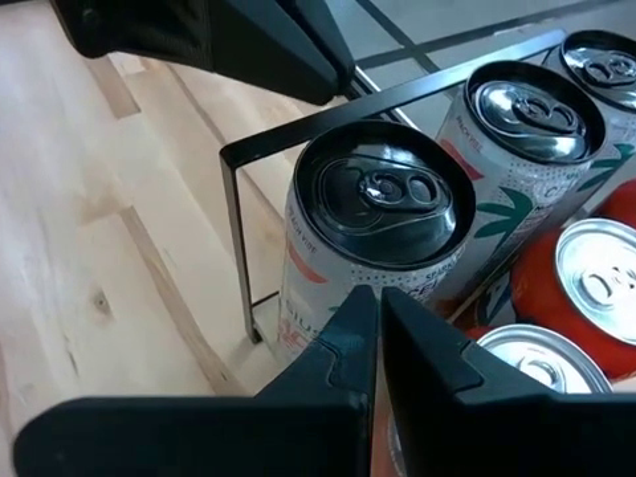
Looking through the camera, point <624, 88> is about 6.5 inches away.
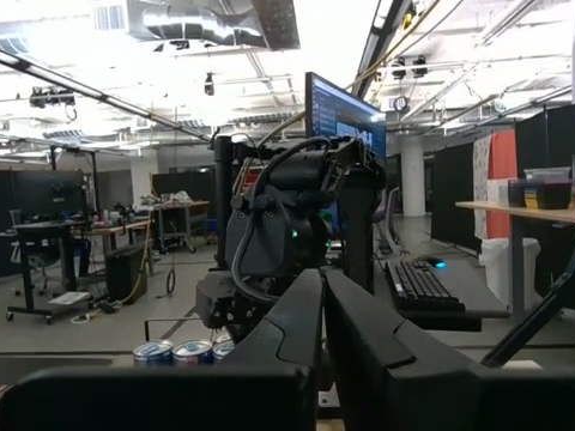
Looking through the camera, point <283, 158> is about 16.2 inches away.
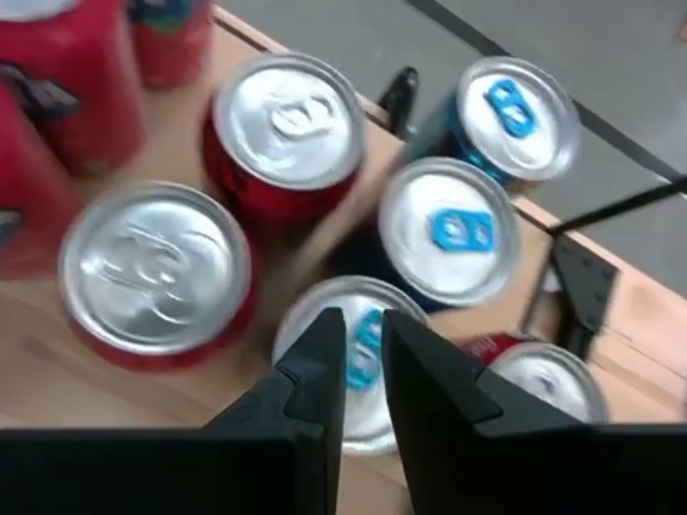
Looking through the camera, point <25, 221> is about 6.9 inches away.
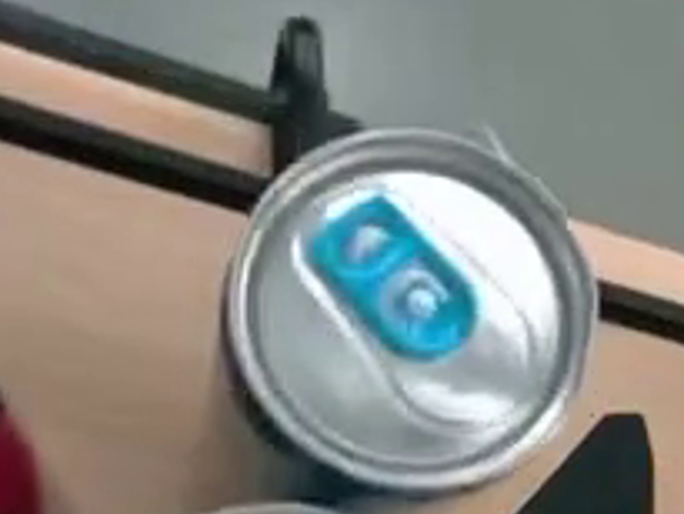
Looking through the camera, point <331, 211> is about 6.0 inches away.
